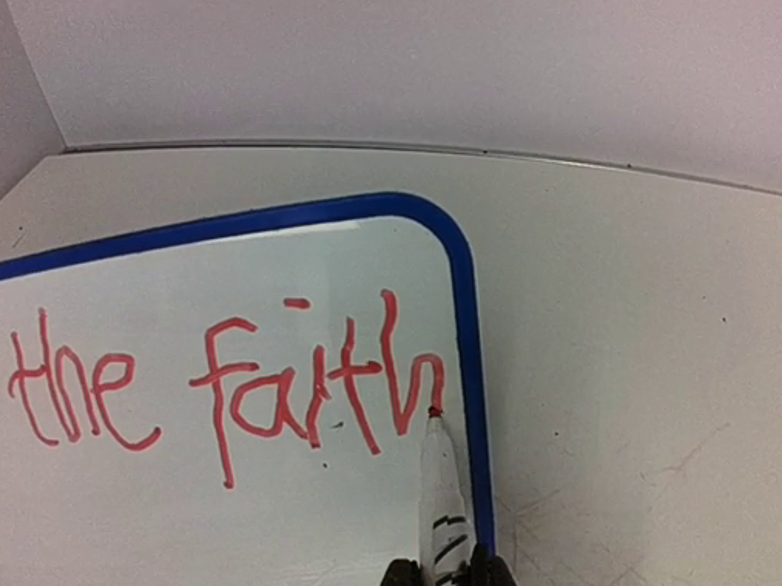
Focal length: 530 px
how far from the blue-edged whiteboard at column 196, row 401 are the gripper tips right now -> Close to 0.093 meters.
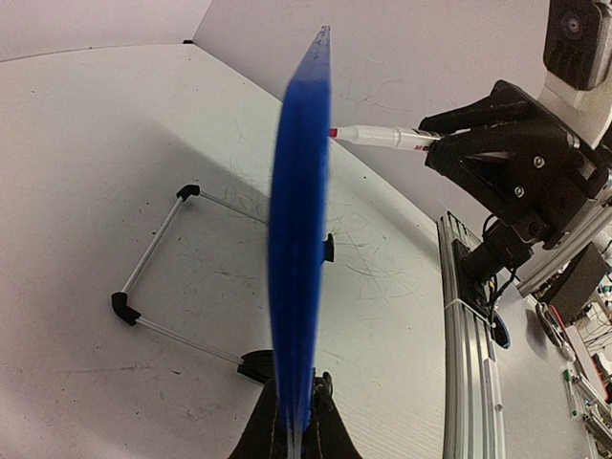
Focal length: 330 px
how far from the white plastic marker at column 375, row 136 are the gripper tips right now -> Close to 0.103 meters.
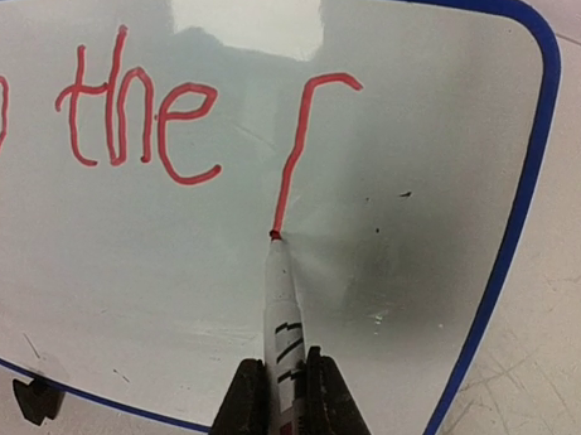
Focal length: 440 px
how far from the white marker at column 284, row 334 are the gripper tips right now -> Close to 0.011 meters.
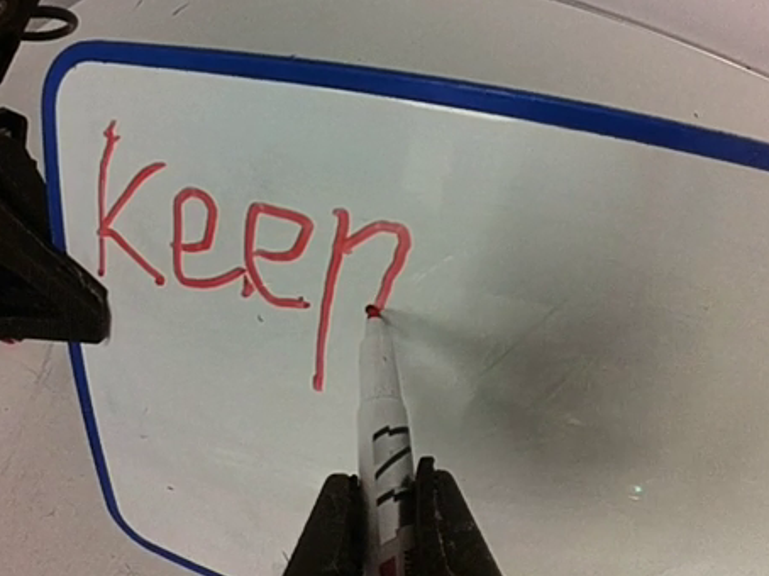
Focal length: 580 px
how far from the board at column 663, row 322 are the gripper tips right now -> Close to 0.073 meters.
